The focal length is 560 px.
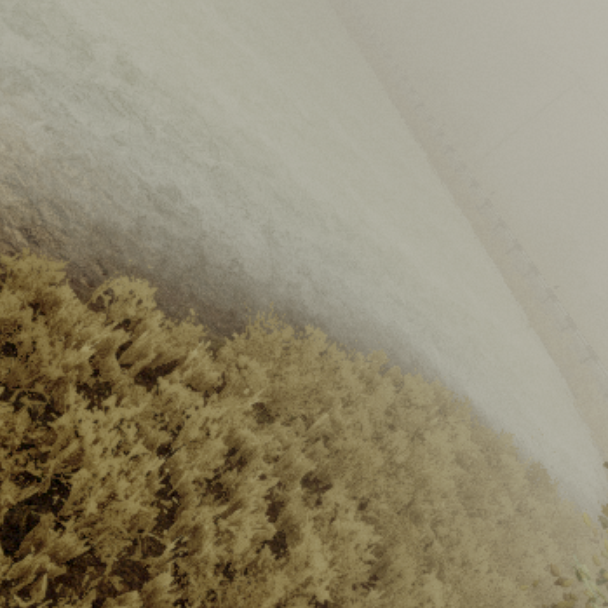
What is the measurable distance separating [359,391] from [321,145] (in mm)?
11087

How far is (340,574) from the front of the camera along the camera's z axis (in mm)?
4824

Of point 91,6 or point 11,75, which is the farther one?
point 91,6

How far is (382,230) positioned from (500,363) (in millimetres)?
5326

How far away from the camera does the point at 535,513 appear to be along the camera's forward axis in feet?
30.4

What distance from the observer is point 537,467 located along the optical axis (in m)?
10.0

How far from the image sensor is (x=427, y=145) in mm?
32715

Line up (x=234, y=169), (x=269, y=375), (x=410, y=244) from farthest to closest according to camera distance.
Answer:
(x=410, y=244), (x=234, y=169), (x=269, y=375)

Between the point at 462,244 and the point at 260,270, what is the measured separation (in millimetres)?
18487

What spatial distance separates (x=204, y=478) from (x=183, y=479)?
0.40 meters

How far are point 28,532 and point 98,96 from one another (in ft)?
21.3

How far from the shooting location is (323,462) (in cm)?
623

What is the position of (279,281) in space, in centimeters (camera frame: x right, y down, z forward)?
(-31, -35, 874)

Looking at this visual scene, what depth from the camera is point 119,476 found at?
4.15 metres

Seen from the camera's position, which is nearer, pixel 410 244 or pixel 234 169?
pixel 234 169

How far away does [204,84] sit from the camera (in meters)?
12.6

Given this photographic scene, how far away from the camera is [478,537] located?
7.07 m

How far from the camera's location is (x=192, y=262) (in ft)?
24.2

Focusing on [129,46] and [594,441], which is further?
[594,441]

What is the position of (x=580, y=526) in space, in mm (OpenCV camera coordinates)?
(5367, 4326, 9990)

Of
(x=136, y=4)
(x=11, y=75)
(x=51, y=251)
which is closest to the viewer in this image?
(x=51, y=251)
